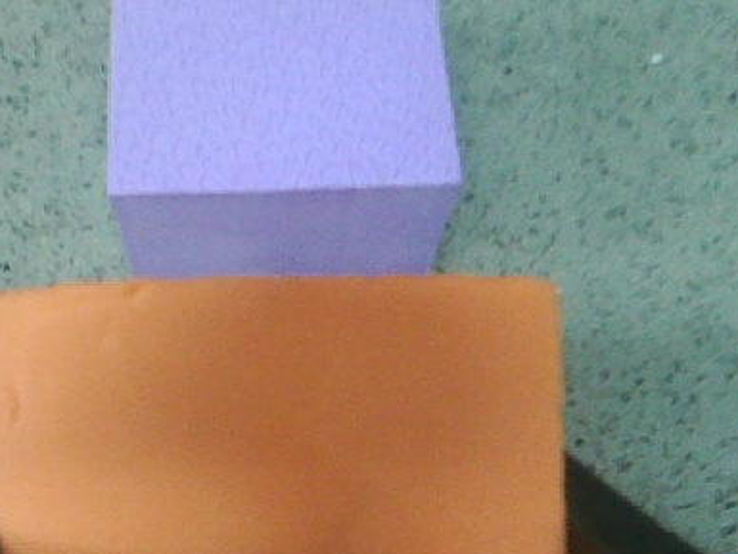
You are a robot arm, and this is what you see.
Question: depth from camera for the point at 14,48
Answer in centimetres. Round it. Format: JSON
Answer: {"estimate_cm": 23}

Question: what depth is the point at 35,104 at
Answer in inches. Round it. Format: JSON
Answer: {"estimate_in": 9}

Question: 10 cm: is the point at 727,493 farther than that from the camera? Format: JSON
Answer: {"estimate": true}

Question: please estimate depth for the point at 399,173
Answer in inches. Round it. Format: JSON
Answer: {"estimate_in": 6}

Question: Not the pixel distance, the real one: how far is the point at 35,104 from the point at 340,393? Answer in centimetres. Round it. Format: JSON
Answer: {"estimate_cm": 17}

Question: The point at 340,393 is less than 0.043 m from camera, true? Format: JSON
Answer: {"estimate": false}

